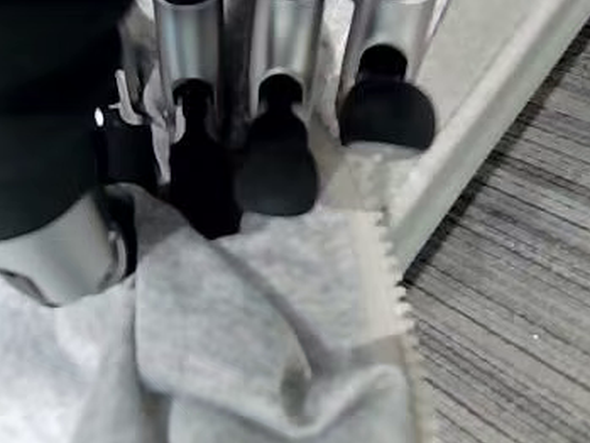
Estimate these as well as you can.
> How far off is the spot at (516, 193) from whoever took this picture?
0.483 m
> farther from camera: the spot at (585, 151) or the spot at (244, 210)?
The spot at (585, 151)
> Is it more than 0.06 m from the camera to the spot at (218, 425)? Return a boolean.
True
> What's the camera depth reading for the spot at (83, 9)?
0.058 m
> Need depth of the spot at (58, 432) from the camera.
0.108 m
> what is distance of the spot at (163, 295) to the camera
0.113 m
